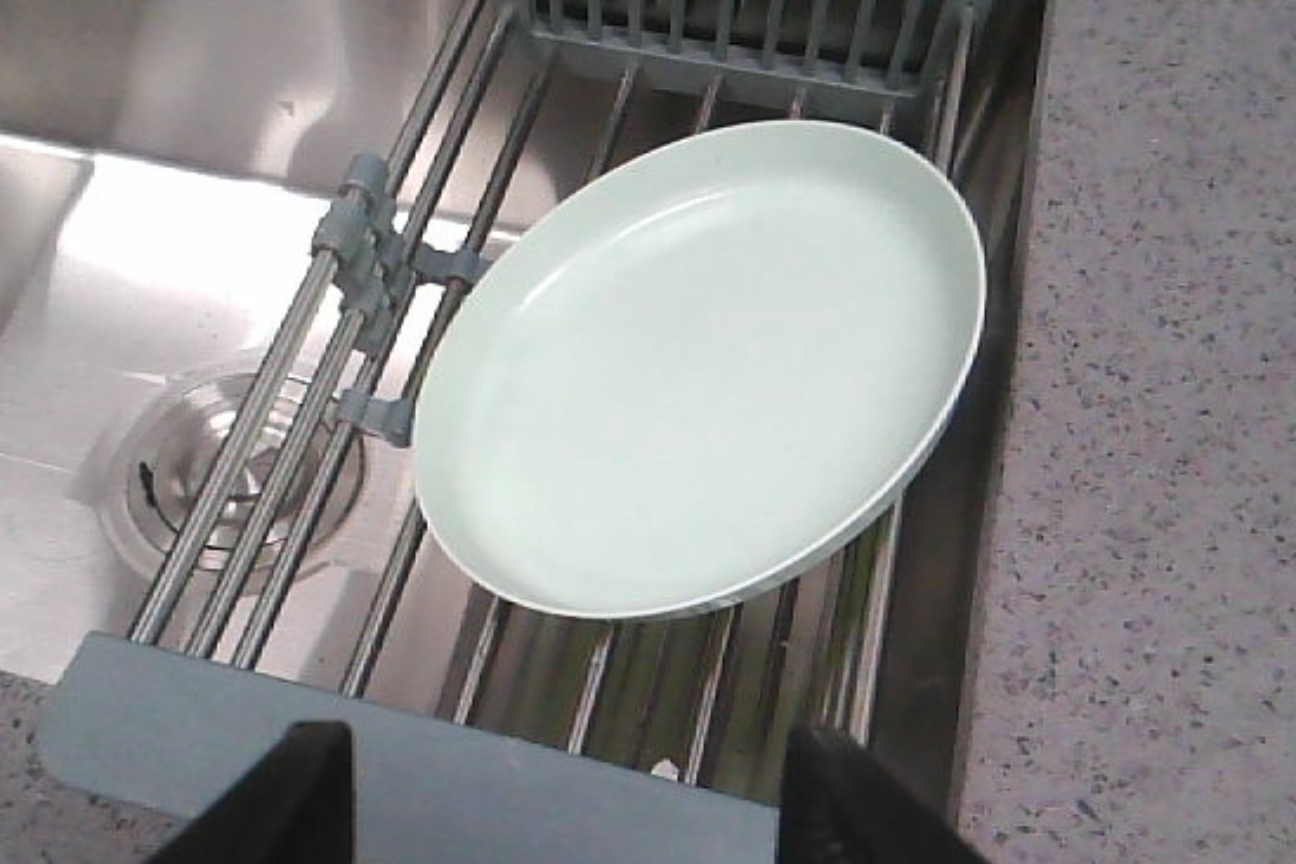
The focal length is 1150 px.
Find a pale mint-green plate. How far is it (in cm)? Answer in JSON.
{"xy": [699, 362], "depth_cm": 36.4}
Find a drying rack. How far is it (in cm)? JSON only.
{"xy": [456, 799], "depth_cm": 23.8}
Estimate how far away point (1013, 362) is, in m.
0.311
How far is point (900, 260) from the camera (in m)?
0.328
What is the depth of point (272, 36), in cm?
52.1
